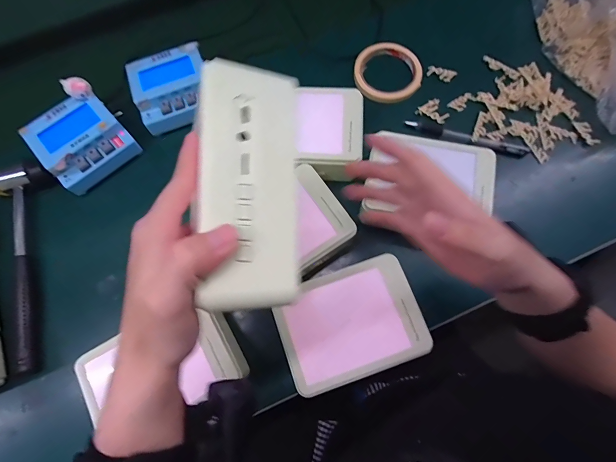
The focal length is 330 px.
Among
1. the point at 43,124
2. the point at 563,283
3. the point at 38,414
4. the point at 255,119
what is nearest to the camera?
the point at 255,119

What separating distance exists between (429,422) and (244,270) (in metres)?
0.435

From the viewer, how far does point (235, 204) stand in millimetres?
176

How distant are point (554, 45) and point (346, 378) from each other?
537 millimetres

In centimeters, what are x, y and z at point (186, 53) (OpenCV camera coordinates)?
(-16.6, -24.3, 45.1)

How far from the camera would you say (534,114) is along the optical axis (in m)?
0.449

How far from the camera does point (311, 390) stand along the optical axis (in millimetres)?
311

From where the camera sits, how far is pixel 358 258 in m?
0.403

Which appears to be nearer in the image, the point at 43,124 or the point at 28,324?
the point at 28,324

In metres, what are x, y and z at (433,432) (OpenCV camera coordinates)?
(0.174, 0.280, 0.459)

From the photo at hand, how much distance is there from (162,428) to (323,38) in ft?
1.852

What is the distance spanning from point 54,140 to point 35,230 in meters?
0.115

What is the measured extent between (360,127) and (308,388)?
11.45 inches

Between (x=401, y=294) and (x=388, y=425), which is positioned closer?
(x=401, y=294)

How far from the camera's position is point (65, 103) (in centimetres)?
42.4

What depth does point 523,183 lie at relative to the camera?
424mm

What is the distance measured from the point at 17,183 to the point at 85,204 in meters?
0.074

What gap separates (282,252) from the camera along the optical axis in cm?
18.4

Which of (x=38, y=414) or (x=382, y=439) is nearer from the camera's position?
(x=38, y=414)

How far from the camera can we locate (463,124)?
43.9cm

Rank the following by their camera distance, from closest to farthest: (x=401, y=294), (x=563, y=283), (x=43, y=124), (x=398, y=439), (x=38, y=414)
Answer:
(x=563, y=283) → (x=401, y=294) → (x=38, y=414) → (x=43, y=124) → (x=398, y=439)

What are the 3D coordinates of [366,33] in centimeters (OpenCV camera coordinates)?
(9.1, -31.0, 51.8)

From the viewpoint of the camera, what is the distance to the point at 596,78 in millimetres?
454
